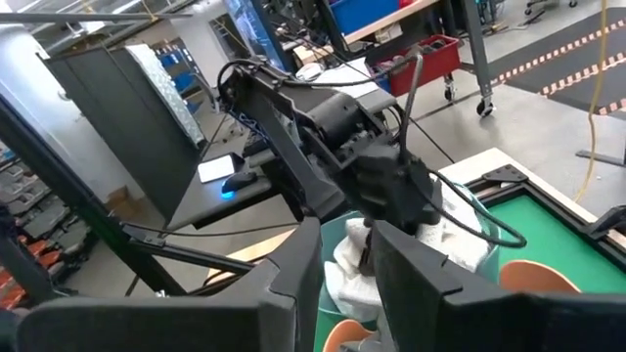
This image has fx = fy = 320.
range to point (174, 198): 318.6 cm
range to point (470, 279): 6.4 cm
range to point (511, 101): 253.3 cm
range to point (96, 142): 338.8 cm
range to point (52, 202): 305.8 cm
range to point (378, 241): 9.5 cm
